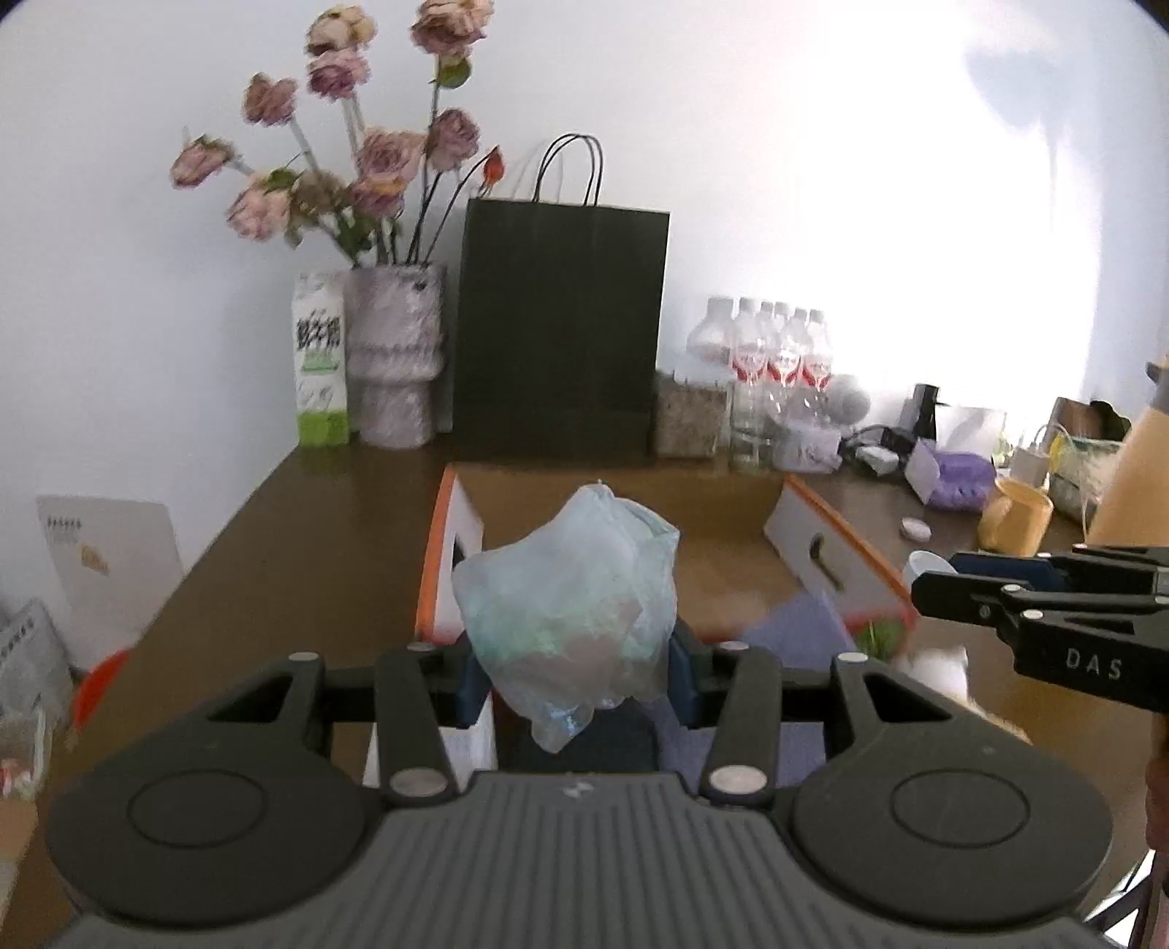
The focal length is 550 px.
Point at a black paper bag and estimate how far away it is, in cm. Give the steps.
Pixel: (562, 285)
Endpoints: (457, 324), (657, 341)
Apparent span = sqrt((657 - 457)^2 + (341 - 324)^2) = 201 px
Actual span: about 25.3 cm
Distance from the camera = focal length * actual span / apparent span = 550 * 25.3 / 201 = 69.2 cm
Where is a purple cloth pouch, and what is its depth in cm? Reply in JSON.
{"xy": [964, 485], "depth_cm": 65.8}
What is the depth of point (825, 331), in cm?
78.4
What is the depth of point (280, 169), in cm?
49.2
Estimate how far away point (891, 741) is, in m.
0.061
